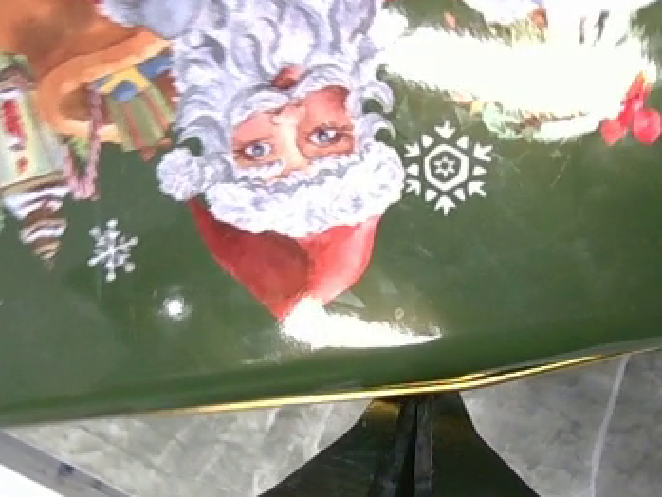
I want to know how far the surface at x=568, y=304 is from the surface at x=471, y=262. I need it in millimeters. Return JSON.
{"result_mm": 14}
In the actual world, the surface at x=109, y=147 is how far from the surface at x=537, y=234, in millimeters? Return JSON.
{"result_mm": 64}
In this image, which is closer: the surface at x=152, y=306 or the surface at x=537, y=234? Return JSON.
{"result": "surface at x=537, y=234"}
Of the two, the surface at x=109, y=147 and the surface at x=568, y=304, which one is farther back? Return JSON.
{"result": "surface at x=109, y=147"}
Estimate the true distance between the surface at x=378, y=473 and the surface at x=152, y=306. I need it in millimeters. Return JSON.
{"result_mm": 45}
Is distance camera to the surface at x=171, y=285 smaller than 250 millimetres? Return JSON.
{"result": true}
